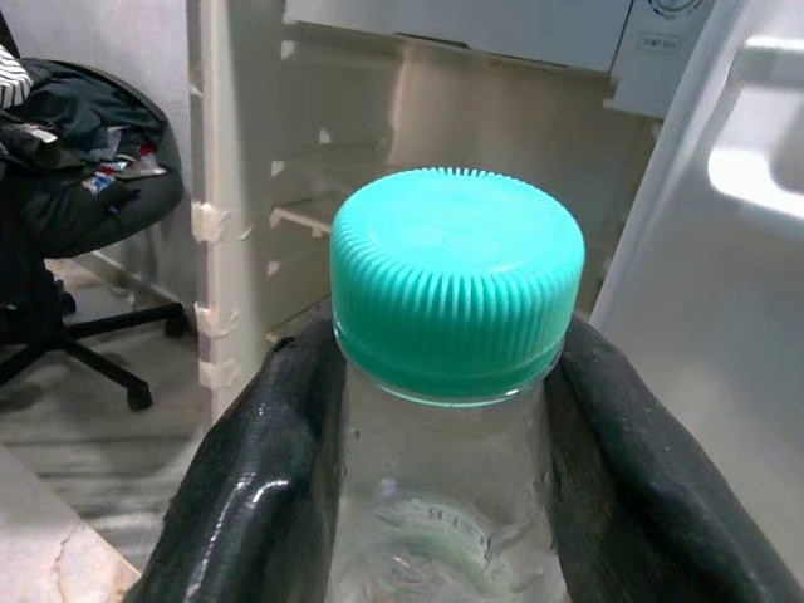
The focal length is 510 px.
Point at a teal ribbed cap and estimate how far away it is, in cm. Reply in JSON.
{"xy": [459, 263], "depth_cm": 6.0}
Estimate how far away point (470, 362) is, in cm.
6.1
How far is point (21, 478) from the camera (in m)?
0.957
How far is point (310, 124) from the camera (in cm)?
61.5
